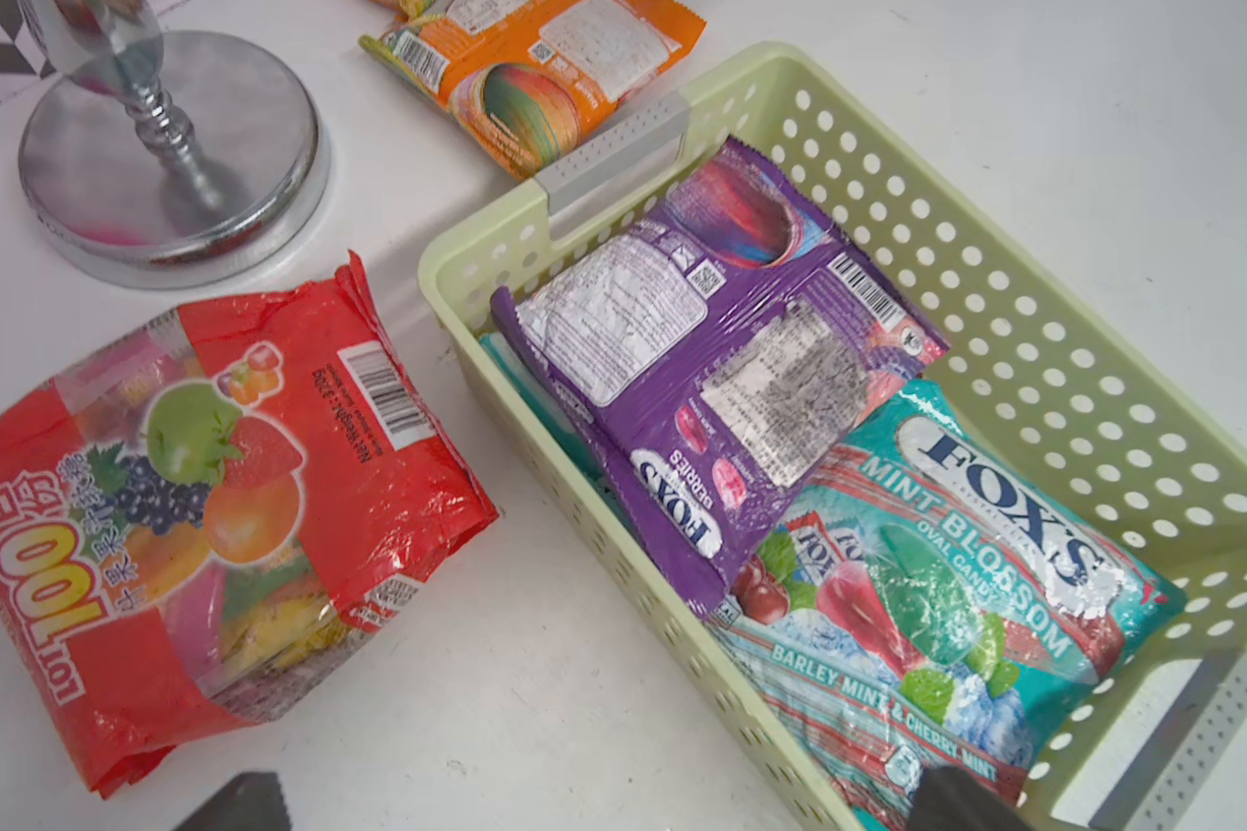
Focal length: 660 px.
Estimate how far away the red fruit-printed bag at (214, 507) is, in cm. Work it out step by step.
Actual size: about 14.8 cm
Edge pixels: (122, 338), (312, 687)
Size in the image = sqrt((312 - 122)^2 + (687 - 338)^2) = 397 px
Depth = focal length * actual size / size in the image = 660 * 14.8 / 397 = 24.6 cm
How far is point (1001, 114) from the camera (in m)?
0.420
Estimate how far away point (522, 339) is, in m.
0.263
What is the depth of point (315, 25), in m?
0.412
